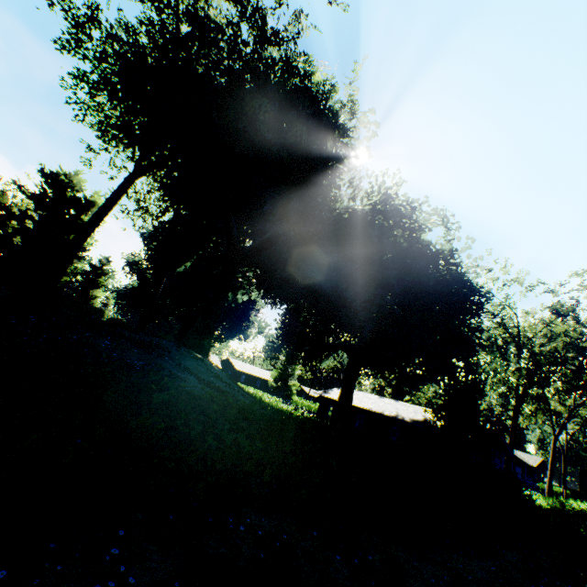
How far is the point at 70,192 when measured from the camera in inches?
1716

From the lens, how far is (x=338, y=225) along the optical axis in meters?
23.9

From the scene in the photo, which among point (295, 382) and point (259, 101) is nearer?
point (259, 101)

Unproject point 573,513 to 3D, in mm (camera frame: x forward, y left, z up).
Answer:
(29438, -28104, -22032)

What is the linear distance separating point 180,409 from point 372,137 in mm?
29818

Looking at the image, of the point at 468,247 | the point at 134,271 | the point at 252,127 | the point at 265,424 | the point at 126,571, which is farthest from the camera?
the point at 134,271

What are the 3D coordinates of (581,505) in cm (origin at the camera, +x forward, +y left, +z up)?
(3181, -3127, -2301)

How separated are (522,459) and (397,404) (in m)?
49.4

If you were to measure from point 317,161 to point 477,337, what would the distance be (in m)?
20.9

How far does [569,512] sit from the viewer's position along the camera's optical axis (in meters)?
28.4

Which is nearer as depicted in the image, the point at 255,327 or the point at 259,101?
the point at 259,101

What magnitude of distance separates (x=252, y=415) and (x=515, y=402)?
140ft

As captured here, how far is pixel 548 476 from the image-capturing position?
3469 centimetres

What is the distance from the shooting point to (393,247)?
24328mm

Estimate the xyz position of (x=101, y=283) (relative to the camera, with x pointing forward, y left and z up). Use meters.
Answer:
(51.75, 33.88, 1.70)

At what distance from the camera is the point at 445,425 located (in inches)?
711

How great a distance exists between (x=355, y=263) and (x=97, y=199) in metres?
42.7

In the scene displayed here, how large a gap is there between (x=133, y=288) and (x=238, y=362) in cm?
3235

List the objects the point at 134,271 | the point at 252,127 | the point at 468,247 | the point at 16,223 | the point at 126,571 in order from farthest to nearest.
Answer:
the point at 134,271 → the point at 16,223 → the point at 468,247 → the point at 252,127 → the point at 126,571

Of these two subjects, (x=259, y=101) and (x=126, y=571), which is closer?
(x=126, y=571)

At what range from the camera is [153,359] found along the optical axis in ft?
42.0

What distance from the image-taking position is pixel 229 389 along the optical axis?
16531 mm

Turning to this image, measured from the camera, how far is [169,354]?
50.0ft
